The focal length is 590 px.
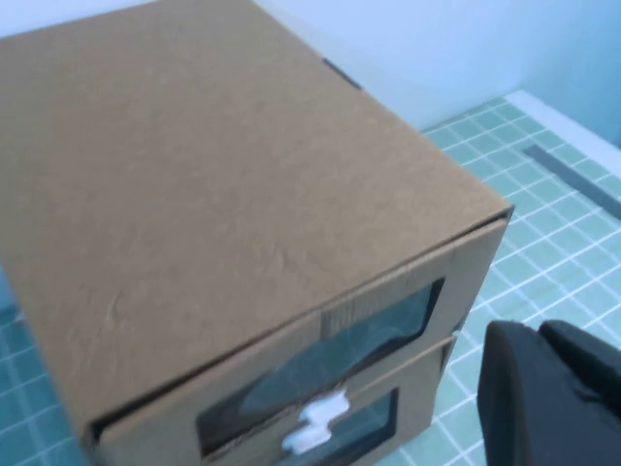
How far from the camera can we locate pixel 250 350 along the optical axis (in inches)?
11.59

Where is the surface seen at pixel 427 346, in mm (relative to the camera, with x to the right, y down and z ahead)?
(88, 76, 423)

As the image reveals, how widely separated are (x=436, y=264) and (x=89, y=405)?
198 millimetres

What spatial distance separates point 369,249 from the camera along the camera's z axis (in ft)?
1.103

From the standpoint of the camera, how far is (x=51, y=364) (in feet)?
0.903

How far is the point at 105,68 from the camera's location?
0.444 m

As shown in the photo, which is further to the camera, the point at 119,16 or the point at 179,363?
the point at 119,16

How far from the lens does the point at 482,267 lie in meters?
0.382

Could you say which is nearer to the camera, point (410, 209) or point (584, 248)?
point (410, 209)

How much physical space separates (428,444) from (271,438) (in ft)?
0.762

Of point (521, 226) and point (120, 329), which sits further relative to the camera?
point (521, 226)

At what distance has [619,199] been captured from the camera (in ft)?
2.592

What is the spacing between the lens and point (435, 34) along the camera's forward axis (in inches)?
30.47

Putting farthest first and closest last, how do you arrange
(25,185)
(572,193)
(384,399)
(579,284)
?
(572,193), (579,284), (384,399), (25,185)

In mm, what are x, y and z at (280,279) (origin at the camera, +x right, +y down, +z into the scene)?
(-13, 21, 319)

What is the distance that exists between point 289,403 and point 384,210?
13.1cm

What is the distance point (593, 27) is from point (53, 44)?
84.3cm

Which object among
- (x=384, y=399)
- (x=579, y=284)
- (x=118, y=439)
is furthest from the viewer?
(x=579, y=284)

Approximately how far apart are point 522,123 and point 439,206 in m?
0.611

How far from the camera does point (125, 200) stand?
349 millimetres

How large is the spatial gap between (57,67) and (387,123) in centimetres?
24.9

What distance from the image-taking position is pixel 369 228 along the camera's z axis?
1.137 feet

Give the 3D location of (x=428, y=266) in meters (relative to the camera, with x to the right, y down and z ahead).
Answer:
(0.072, 0.015, 0.339)
